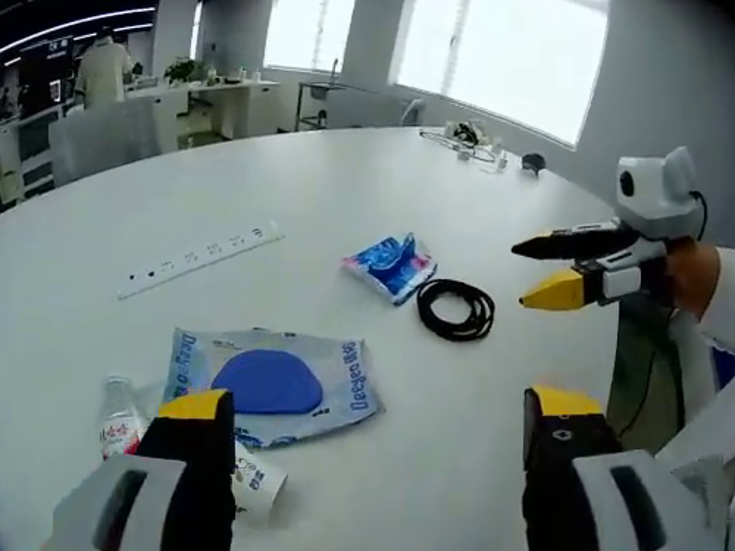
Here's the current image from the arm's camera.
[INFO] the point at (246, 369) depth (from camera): 28.8 cm.
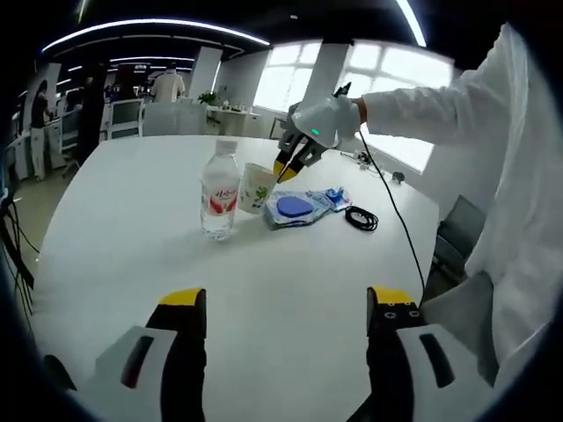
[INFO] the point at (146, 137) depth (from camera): 69.8 cm.
